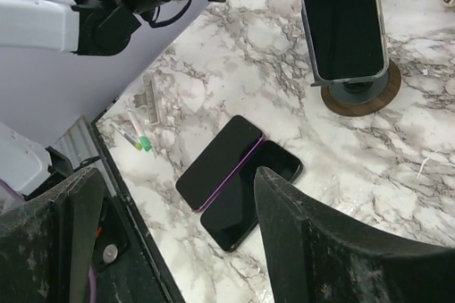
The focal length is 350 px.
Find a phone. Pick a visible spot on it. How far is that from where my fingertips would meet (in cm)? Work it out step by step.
Where the fingertips would meet: at (176, 175), depth ~ 14.9 cm
Phone: at (234, 144), depth ~ 50.0 cm
Forward = object depth - fingertip depth = 50.0 - 14.9 = 35.1 cm
Right of the fingertips ~ 6.9 cm
Down from the fingertips ~ 0.2 cm
Distance = sqrt(forward**2 + right**2 + down**2) = sqrt(35.1**2 + 6.9**2 + 0.2**2) = 35.8 cm
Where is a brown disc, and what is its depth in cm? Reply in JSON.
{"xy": [343, 109], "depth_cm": 43.6}
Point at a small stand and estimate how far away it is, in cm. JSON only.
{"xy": [359, 99], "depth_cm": 42.2}
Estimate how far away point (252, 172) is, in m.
0.46
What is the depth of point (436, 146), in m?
0.36
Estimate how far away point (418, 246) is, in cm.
6.6
